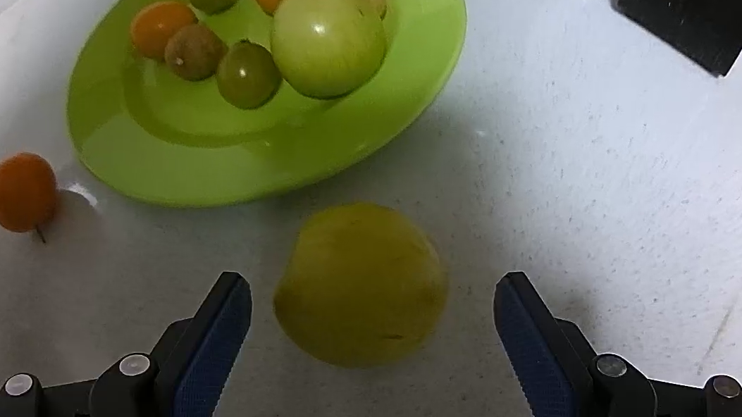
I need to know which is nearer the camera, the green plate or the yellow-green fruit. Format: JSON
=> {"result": "yellow-green fruit"}
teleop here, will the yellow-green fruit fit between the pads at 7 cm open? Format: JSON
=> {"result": true}
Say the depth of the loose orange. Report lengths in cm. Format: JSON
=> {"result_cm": 15.0}
